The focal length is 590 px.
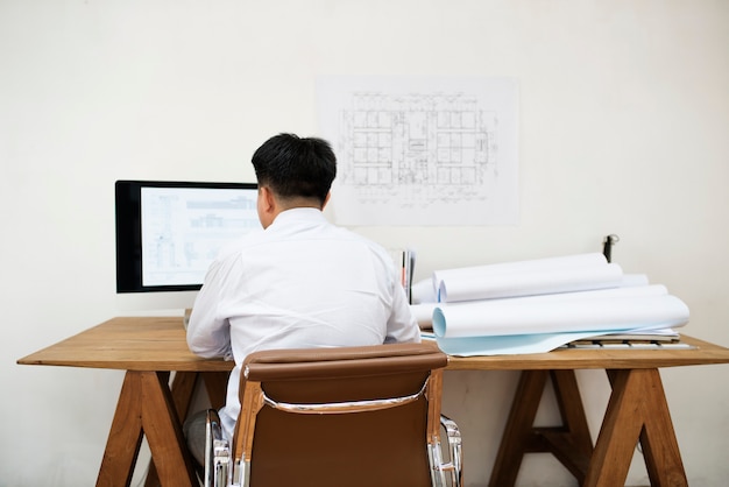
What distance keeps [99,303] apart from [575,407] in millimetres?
1898

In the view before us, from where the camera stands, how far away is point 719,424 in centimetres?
242

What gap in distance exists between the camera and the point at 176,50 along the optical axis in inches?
87.4

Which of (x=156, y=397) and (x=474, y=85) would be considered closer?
(x=156, y=397)

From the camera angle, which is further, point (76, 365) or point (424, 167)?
point (424, 167)

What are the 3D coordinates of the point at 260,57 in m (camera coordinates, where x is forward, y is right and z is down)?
(2.24, -0.40, -0.71)

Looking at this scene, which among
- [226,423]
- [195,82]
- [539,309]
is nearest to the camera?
[226,423]

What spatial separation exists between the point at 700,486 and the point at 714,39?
5.99ft

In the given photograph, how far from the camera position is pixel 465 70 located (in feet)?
7.50

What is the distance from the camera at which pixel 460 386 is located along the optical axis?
238cm

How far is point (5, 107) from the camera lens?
2.20m

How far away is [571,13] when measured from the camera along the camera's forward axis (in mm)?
2303

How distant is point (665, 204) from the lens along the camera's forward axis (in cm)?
236

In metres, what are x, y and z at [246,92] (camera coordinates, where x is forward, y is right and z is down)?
(2.24, -0.45, -0.58)

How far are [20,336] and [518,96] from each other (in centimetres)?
214

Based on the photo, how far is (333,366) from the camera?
41.0 inches

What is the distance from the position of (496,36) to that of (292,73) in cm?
81

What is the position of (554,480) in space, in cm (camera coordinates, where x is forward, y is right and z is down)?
(241, 78, 98)

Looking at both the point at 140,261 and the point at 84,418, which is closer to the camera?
the point at 140,261

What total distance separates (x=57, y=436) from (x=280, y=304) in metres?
1.56

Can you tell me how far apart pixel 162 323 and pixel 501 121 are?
1.49 meters

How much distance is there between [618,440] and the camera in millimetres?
1703

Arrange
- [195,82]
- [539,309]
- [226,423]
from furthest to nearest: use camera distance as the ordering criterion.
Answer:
[195,82] > [539,309] > [226,423]
